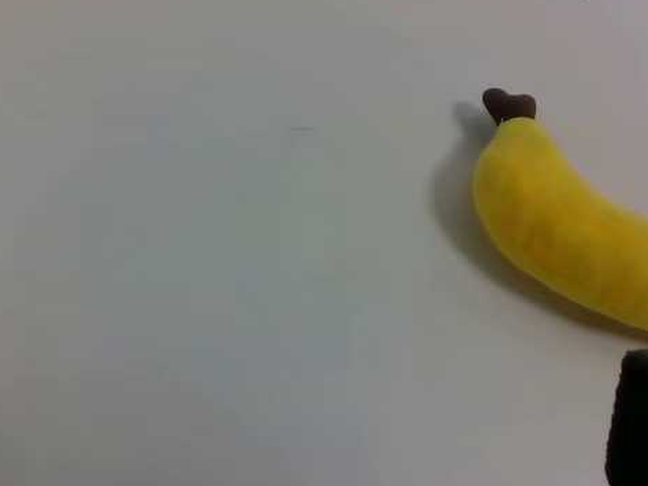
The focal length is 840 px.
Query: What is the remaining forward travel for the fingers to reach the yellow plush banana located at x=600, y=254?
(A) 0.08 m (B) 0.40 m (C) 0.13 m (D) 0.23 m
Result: D
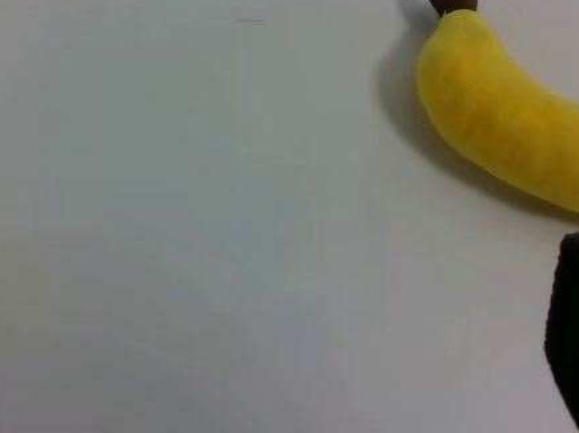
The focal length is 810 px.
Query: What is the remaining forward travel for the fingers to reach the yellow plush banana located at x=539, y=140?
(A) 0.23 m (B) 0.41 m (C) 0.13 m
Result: A
